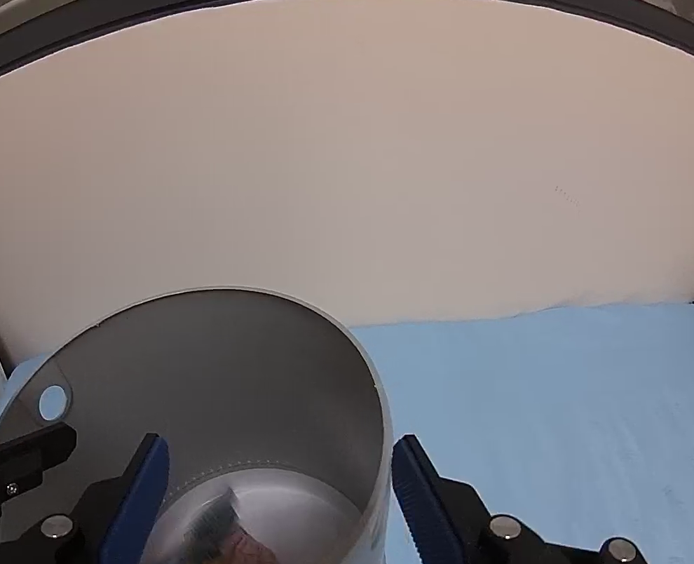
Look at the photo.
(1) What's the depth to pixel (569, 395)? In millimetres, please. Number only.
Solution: 551
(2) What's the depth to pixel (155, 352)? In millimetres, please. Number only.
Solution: 291
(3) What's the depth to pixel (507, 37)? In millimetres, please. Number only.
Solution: 487
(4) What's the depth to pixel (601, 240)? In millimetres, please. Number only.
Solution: 660
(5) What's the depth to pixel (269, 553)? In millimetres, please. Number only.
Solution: 352
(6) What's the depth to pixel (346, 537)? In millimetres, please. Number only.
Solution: 377
